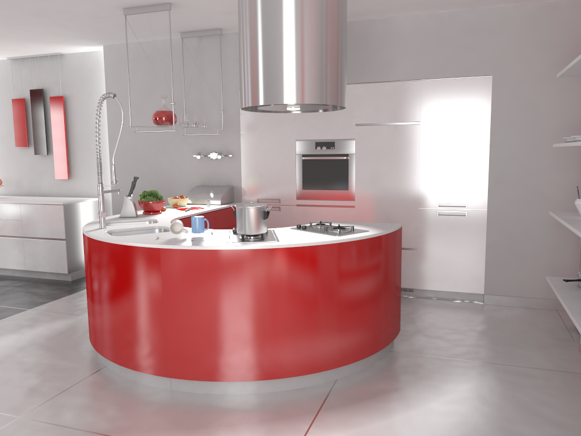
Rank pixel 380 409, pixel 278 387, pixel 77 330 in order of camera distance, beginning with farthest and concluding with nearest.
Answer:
pixel 77 330 > pixel 278 387 > pixel 380 409

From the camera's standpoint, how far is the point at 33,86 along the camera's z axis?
625cm

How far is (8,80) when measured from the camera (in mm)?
6363

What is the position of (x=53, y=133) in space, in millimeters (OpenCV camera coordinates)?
(-2908, -1032, 6162)

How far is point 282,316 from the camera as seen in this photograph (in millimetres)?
2857

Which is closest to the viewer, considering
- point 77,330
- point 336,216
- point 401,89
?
point 77,330

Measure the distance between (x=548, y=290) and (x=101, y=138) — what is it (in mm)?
5044

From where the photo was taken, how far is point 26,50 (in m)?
5.81

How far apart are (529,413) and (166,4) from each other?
3.84m

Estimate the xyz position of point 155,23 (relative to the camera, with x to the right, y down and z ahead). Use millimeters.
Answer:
(-1258, -1814, 4698)

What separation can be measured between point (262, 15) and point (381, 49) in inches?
85.8

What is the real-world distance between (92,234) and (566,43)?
13.0 feet

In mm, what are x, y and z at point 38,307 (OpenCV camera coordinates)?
(-2319, 827, 4628)

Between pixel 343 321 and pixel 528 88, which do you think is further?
pixel 528 88

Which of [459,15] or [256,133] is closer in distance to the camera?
[459,15]

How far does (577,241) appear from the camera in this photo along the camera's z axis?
14.1 ft

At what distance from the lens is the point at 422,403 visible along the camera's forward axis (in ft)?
9.14

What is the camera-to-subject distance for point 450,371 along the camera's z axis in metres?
3.19

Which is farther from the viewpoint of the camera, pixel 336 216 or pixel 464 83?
pixel 336 216

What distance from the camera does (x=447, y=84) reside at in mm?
4480

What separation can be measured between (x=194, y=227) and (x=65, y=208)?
305 centimetres

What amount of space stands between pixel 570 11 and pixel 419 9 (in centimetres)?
120

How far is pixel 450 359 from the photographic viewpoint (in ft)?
11.1
